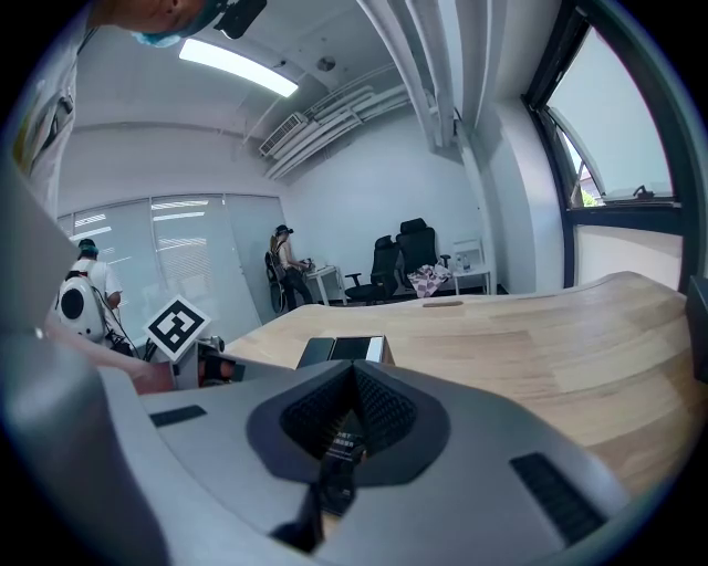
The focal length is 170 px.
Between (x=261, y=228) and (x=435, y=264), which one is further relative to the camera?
(x=261, y=228)

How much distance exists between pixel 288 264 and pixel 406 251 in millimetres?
1723

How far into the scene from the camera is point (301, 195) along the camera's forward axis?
9.917 ft

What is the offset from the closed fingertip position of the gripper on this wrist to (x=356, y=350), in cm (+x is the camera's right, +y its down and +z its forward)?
(1.2, 3.5, 8.7)

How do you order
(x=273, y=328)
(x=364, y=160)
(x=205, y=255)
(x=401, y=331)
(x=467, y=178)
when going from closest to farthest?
(x=401, y=331), (x=273, y=328), (x=467, y=178), (x=205, y=255), (x=364, y=160)

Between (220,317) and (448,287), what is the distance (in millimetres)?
3305

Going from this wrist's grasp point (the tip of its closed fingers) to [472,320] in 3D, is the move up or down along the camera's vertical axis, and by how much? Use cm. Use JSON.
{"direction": "down", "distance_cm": 4.2}

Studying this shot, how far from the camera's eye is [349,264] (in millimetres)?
2908

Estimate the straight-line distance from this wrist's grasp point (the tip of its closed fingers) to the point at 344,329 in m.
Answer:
0.373

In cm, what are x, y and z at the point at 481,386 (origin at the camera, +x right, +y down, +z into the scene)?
(17.6, 14.7, 17.1)

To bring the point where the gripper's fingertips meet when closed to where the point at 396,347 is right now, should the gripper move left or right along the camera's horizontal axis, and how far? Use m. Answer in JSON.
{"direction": "right", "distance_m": 0.098}

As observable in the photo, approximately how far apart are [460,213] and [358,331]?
2.218 metres

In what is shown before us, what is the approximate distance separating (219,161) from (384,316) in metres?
3.473

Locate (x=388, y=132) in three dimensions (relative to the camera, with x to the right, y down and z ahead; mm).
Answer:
(537, -2183, 1987)

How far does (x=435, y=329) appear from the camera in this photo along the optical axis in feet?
1.131

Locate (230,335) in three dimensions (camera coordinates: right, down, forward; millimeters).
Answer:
(-1823, 851, 2107)

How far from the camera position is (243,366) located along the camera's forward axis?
0.157 meters

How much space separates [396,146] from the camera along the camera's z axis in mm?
2007

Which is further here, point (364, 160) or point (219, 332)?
point (364, 160)

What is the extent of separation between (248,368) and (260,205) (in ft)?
10.996

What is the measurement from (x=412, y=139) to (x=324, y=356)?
9.156 ft

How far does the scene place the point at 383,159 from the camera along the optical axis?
2.157 metres

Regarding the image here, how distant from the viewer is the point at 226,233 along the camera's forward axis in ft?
7.203

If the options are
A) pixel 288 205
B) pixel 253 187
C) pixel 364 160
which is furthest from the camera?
pixel 288 205

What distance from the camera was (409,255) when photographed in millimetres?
2166

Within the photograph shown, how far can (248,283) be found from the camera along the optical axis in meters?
2.451

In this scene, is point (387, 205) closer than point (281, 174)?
Yes
